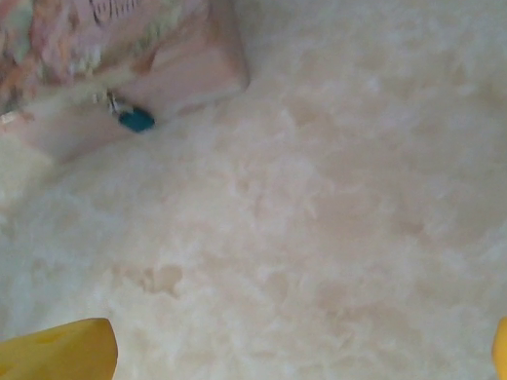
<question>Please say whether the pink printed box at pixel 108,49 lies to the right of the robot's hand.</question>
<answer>No.</answer>
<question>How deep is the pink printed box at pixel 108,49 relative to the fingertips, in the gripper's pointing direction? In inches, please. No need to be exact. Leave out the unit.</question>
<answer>12</answer>
